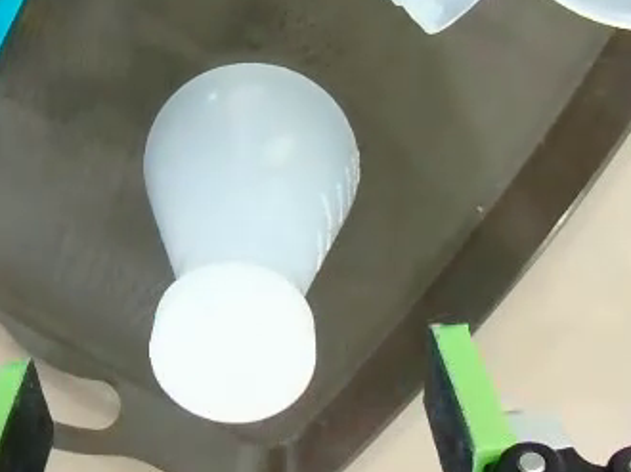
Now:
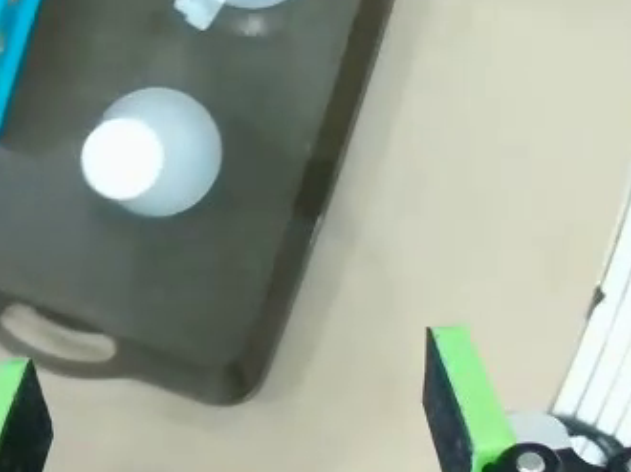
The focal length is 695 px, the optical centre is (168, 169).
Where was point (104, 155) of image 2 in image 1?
[200, 350]
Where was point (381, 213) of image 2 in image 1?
[536, 314]
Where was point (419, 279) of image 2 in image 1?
[543, 398]
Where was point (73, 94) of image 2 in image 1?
[131, 34]
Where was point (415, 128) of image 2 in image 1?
[623, 217]
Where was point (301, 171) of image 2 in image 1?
[457, 240]
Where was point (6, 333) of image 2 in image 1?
out of view
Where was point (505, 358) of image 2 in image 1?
out of view
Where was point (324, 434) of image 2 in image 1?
out of view
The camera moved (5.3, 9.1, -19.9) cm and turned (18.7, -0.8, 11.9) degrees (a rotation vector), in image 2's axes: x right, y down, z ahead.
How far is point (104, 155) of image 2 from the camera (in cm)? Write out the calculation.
Same point in image 1: (200, 350)
Lens distortion: small
Without the rotation = (200, 350) rotated by (-18.7, 0.8, -11.9) degrees = (284, 610)
Disparity in y = 610 - 155 = 455 px
Pixels from centre = 610 - 169 = 441 px
Depth = (focal length * move down - pixels from centre * move ahead) / disparity = (695 * 9.1 - 441 * (-19.9)) / 455 = (6324.5 - (-8775.9)) / 455 = 15100.4 / 455 = 33.2 cm
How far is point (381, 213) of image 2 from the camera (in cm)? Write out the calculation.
Same point in image 1: (536, 314)
Lens distortion: too large to triangulate
Estimated depth ≈ 45.7 cm
